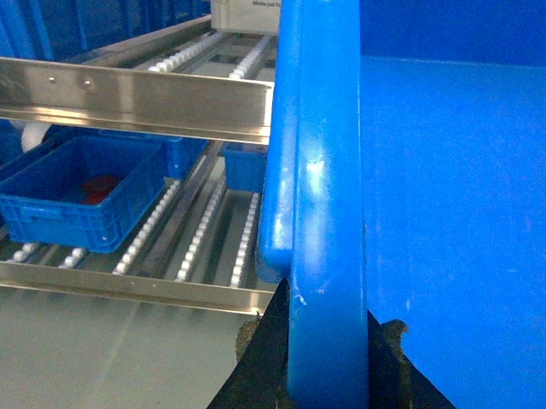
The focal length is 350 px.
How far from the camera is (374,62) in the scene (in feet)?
0.87

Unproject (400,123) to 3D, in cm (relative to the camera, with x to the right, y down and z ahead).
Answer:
(8.7, -6.5, 25.3)

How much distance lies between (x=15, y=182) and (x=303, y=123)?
1099 millimetres

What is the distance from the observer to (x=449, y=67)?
0.27m

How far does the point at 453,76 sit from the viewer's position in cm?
27.0

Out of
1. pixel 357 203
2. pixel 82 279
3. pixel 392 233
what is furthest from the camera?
pixel 82 279

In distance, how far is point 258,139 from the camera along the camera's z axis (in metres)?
0.55

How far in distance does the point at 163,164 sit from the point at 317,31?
112.9cm

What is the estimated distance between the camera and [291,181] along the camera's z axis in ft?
0.25

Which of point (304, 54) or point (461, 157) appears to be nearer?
point (304, 54)

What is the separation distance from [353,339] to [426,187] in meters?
0.20

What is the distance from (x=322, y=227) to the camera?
7.4 centimetres

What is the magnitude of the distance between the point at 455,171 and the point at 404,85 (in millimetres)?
77

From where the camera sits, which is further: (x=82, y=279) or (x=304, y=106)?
(x=82, y=279)

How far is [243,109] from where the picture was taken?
0.54 meters

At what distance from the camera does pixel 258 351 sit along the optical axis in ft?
0.22

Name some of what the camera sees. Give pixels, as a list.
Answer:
- white carton [248,13]

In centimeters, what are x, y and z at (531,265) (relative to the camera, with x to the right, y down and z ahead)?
(16.7, 3.6, 23.0)
